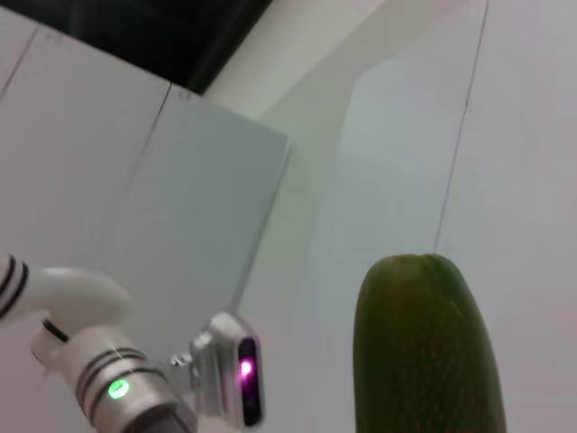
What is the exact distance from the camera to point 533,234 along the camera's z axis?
19.85 inches

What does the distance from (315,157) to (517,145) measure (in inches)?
19.05

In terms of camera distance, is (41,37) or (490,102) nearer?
(490,102)

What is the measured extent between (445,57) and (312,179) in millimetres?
342

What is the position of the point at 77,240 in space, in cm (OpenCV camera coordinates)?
(-44.8, 4.5, 113.2)

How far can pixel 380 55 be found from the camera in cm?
89.8

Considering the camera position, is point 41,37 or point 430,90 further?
point 41,37

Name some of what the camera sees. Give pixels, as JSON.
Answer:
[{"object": "cucumber", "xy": [428, 352]}]

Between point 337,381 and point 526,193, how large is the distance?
31.4 centimetres

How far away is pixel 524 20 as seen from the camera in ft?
1.975

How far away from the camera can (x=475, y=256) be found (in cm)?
55.3

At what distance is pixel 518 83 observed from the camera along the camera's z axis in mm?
585

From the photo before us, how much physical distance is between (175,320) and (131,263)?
0.151 meters

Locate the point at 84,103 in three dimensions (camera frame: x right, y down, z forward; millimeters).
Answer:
(-444, -243, 1164)

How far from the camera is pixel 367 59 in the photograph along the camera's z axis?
0.946 meters

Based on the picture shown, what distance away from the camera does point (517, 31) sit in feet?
1.995

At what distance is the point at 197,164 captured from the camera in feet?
3.917

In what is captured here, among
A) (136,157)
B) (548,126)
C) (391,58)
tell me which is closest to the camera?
(548,126)
